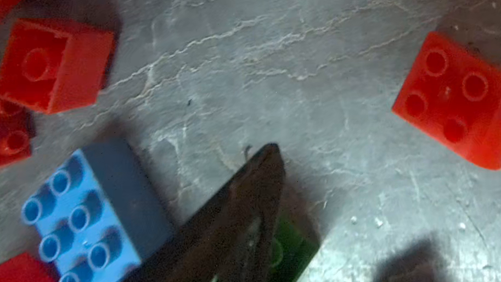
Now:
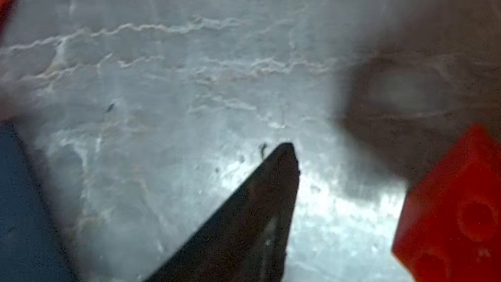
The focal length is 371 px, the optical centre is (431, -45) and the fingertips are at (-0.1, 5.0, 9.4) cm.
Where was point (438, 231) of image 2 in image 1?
[415, 80]
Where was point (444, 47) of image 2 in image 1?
out of view
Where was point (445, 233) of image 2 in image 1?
[419, 80]
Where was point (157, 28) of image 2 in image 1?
[213, 38]
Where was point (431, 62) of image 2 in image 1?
[393, 2]
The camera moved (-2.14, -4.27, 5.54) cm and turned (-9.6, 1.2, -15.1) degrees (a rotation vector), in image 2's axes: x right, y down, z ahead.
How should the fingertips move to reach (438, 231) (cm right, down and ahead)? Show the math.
Same point in image 1: (415, 80)
Lens distortion: small
With the camera's turn undone = (415, 80) rotated by (9.6, -1.2, 15.1) degrees = (385, 6)
Disparity in y = 6 - 231 = -225 px
Pixels from centre = 6 - (-45) = 51 px
Depth = (focal length * move down - pixels from centre * move ahead) / disparity = (371 * (-4.27) - 51 * 5.54) / (-225) = (-1584.17 - 282.54) / (-225) = -1866.71 / (-225) = 8.3 cm
Right of the camera: about 0.2 cm
Down from the camera: about 5.8 cm
Offset = (right, down, depth) - fingertips = (0.2, 5.8, 8.3) - (-0.1, 5.0, 9.4) = (0.3, 0.8, -1.1) cm
Between the fingers? yes
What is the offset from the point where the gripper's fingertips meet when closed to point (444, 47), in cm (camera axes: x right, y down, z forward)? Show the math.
Same point in image 1: out of view, so can't triangulate
Depth by eye: about 10.8 cm
Right of the camera: about 0.4 cm
Down from the camera: about 2.5 cm
Offset = (right, down, depth) - fingertips = (0.4, 2.5, 10.8) - (-0.1, 5.0, 9.4) = (0.5, -2.5, 1.4) cm
Between the fingers? no
